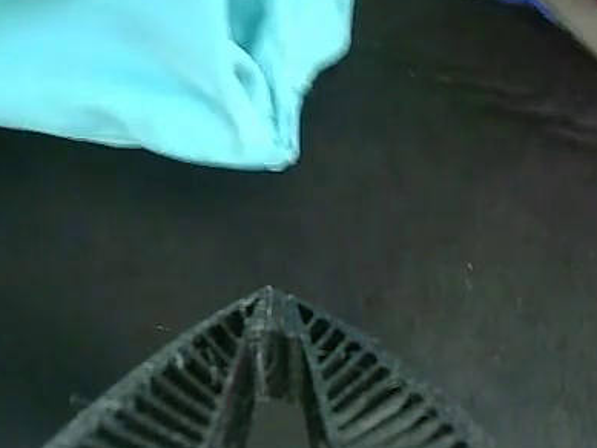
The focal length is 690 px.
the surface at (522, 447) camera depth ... 11in
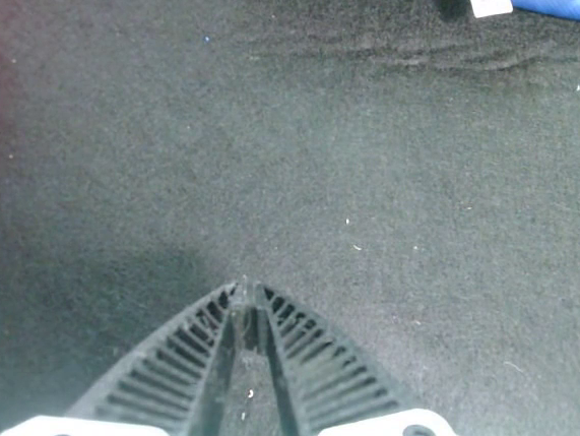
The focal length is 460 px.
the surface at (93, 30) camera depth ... 7in
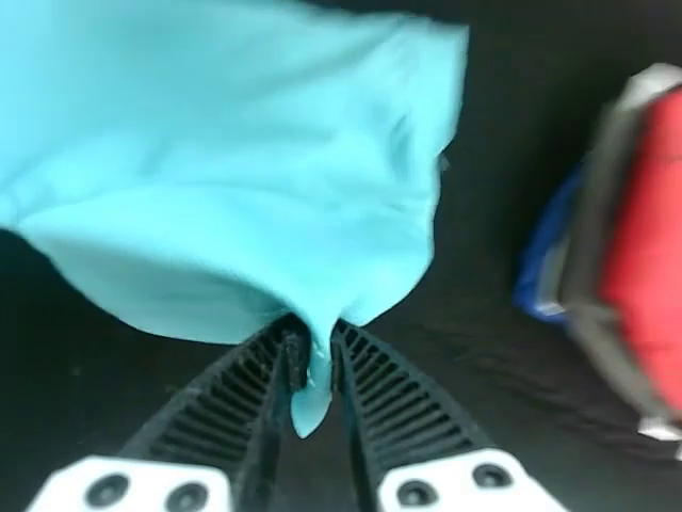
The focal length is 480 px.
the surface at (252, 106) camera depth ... 9in
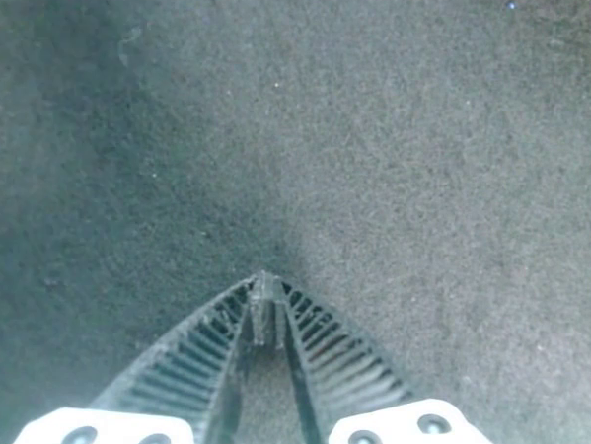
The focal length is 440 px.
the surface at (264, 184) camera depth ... 5in
